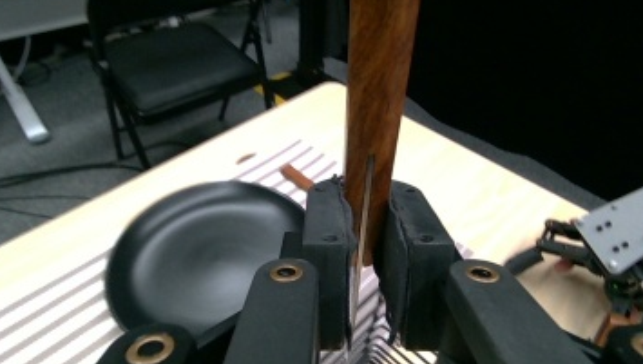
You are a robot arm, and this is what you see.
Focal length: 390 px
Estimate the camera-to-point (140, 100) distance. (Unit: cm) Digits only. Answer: 100.8
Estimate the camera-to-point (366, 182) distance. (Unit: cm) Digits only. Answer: 8.8
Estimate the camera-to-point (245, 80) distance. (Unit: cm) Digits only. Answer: 115.0
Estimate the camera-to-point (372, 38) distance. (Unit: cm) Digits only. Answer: 7.0
